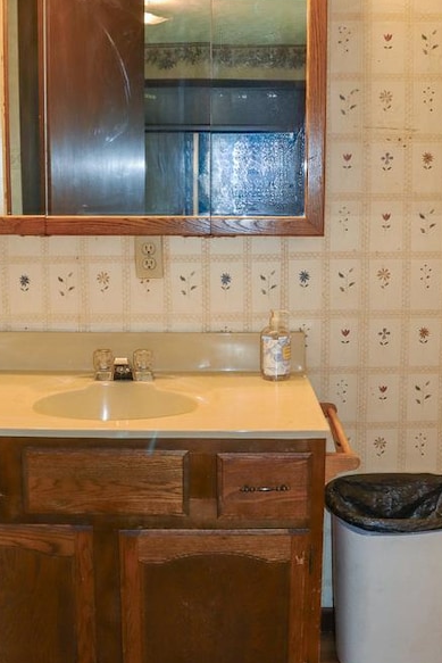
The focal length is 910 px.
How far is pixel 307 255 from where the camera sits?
7.89 ft

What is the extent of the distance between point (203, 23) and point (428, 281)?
0.89 m

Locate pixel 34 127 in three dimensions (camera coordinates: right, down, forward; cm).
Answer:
(-47, -51, 225)

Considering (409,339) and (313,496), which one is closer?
(313,496)

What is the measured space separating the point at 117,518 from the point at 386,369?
0.89 meters

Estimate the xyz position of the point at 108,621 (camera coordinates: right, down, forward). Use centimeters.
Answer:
(-25, 64, 202)

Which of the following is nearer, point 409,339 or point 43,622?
point 43,622

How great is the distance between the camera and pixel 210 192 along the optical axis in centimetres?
225

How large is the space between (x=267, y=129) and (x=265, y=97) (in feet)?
0.25

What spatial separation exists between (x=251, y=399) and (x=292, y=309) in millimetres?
378

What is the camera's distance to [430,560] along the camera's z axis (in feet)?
7.43

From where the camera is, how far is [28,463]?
1.95 meters

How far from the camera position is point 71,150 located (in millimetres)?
2250

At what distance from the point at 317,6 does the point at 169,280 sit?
785 millimetres

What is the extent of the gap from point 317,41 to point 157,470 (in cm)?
110

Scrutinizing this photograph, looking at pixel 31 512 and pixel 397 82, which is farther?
pixel 397 82

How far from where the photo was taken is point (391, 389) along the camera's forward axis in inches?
97.5

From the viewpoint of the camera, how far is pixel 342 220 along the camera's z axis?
239 centimetres

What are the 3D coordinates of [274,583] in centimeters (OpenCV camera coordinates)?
(12, 55, 200)

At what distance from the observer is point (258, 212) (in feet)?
7.43

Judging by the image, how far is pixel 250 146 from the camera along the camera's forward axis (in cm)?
223
